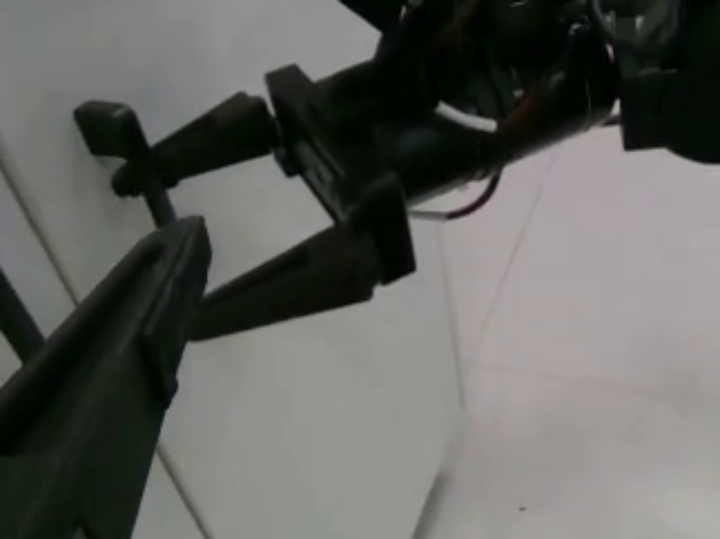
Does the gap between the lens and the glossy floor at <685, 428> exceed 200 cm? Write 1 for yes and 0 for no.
0
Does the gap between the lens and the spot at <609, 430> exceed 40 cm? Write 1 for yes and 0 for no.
1
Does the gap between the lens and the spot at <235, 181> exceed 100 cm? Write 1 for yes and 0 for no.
0
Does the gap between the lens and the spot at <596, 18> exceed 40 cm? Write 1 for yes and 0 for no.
0
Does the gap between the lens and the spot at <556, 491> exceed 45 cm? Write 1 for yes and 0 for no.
1
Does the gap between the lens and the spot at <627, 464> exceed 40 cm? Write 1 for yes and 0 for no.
1
